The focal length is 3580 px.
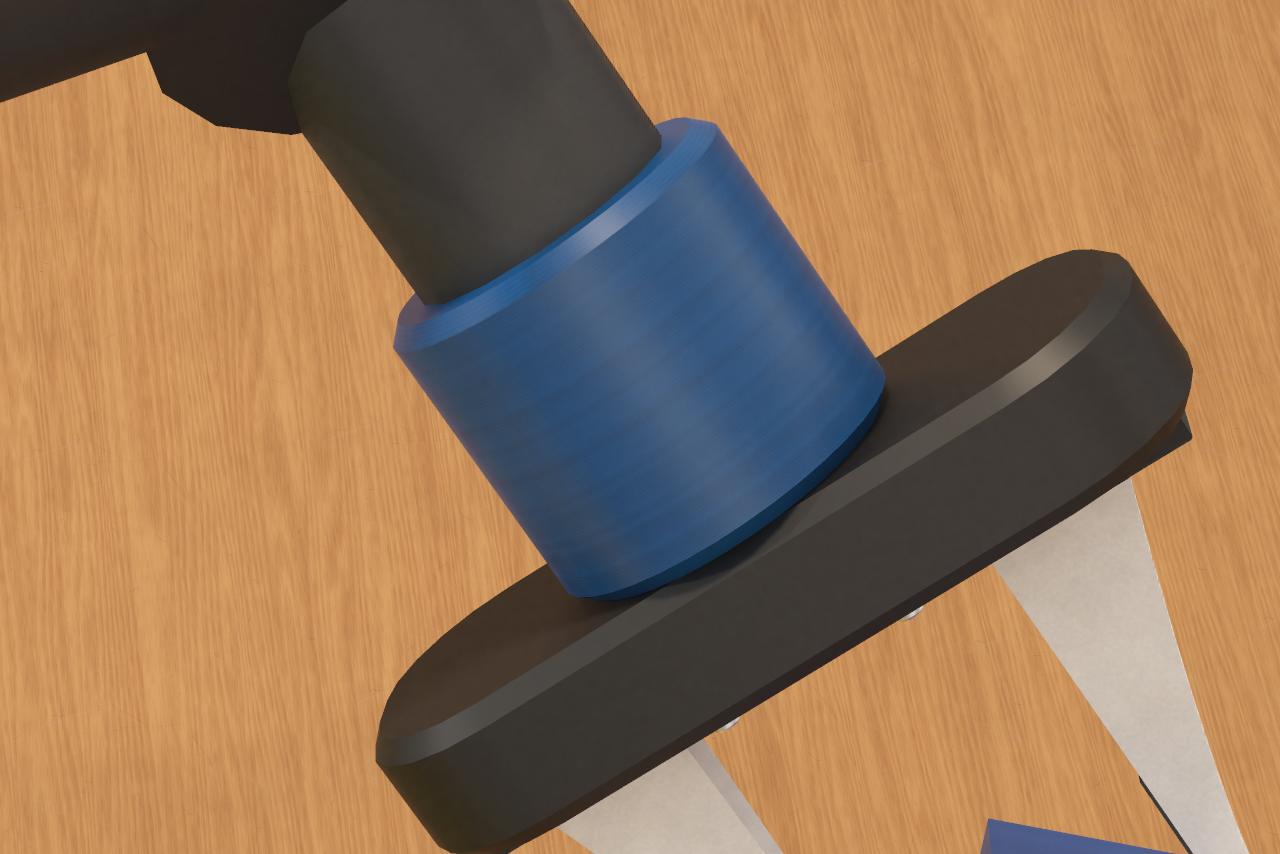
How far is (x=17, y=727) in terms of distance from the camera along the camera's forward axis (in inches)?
67.93

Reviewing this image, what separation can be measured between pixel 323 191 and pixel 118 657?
0.31 metres

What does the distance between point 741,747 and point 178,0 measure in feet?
4.18

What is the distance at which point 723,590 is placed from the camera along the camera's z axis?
1.794 ft

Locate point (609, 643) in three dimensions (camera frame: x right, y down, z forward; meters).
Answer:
(-0.005, 0.033, 0.551)

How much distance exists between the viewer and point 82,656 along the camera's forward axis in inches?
68.94

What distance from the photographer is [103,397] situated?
1.84m

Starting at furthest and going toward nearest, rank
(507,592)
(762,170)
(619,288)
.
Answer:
(762,170) > (507,592) > (619,288)

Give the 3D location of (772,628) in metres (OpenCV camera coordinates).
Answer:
(0.020, 0.031, 0.548)

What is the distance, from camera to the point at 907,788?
5.779ft

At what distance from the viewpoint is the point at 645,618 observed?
0.55 metres

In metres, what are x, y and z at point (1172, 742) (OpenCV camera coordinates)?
(0.086, 0.051, 0.577)

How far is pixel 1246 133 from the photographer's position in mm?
2020

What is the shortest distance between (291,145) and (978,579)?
442 mm

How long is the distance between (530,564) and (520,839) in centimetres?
124.5

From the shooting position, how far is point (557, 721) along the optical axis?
0.56 metres

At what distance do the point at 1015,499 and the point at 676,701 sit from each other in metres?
0.06

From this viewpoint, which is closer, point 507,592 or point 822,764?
point 507,592

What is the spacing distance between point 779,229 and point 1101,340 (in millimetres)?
54

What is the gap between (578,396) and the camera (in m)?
0.54

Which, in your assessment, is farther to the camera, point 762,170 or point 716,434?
point 762,170

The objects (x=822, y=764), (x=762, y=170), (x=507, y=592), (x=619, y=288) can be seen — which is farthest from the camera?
(x=762, y=170)
